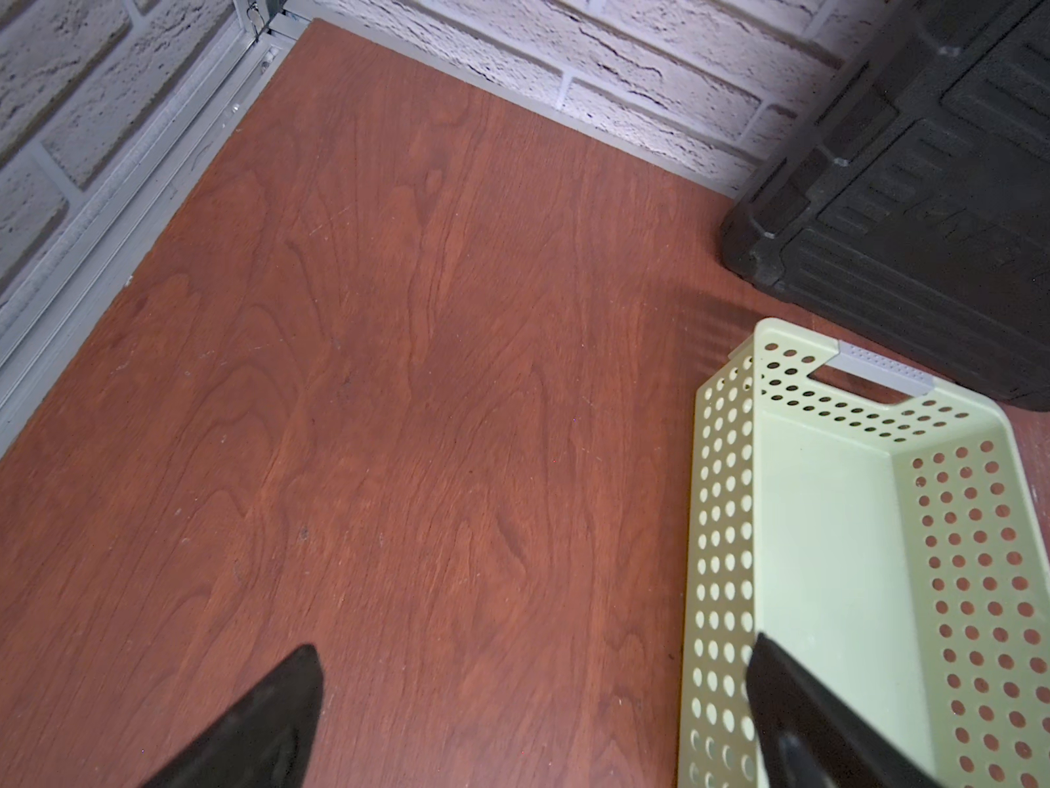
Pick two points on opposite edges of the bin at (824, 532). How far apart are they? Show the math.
Actual size ~ 23.9 cm
Opposite edges: (688, 552), (1045, 552)
Size in pixels = 1045 - 688 = 357 px
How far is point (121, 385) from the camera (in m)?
0.26
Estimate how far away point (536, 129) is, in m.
0.42
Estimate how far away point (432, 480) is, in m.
0.29
